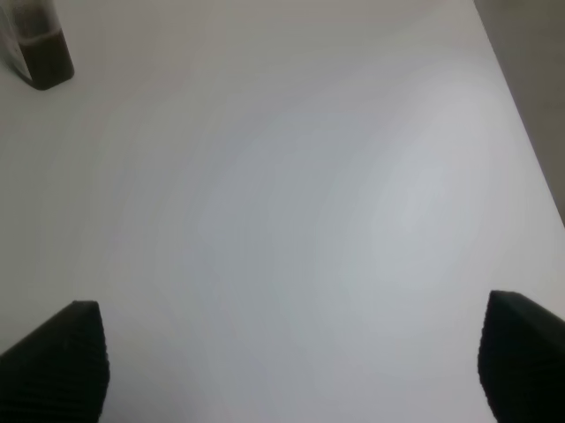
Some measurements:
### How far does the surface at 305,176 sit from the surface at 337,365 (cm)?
The surface at 337,365 and the surface at 305,176 are 16.0 cm apart.

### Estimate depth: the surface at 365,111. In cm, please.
The surface at 365,111 lies at roughly 48.9 cm from the camera.

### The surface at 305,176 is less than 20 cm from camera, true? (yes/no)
no

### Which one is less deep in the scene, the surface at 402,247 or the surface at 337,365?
Depth-wise, of the surface at 402,247 and the surface at 337,365, the nearer is the surface at 337,365.

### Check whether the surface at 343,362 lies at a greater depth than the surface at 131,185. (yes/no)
no

